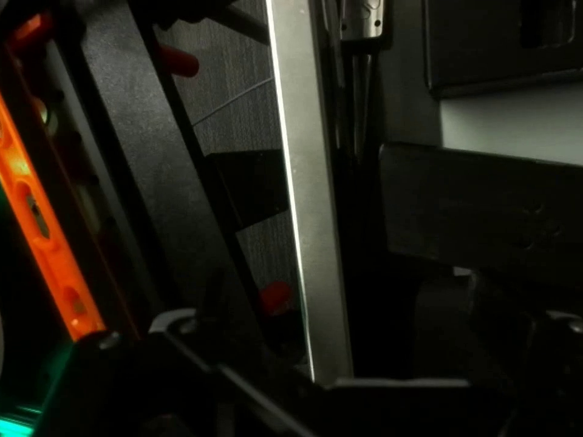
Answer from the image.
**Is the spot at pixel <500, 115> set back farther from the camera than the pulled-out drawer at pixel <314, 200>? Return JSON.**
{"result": true}

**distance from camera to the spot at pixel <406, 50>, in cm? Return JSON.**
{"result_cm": 21.1}

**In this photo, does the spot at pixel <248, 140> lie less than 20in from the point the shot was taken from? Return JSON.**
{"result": false}

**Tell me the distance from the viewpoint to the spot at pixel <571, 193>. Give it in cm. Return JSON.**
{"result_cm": 16.4}

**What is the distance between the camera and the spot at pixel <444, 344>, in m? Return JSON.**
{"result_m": 0.203}

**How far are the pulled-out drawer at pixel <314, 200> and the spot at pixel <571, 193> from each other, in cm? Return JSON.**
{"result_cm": 9.1}

